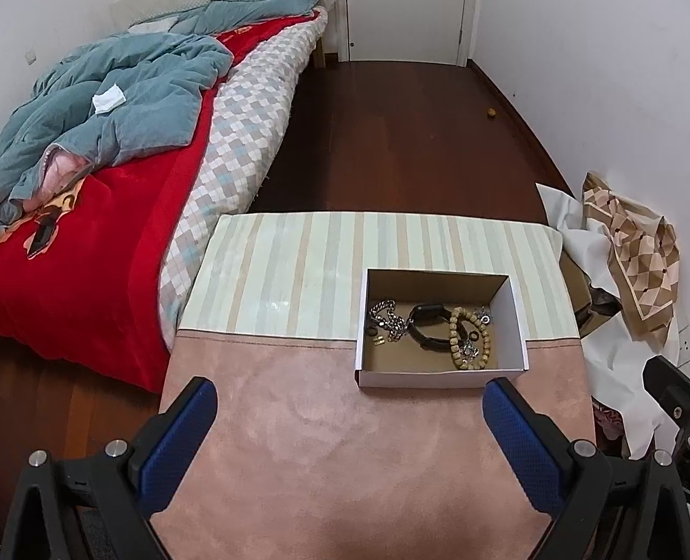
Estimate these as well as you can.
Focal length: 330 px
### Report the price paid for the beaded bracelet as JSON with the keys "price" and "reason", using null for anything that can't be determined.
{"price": null, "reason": "The price can't be told from the photo."}

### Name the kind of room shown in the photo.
A bedroom

### Give the depth of the surface at 451,373 relative to the camera.
30.1 cm

### distance from camera to the box @ 439,381?
32.8 cm

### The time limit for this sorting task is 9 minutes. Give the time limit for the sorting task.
9 minutes

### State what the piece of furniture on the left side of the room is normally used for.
Sleeping or resting

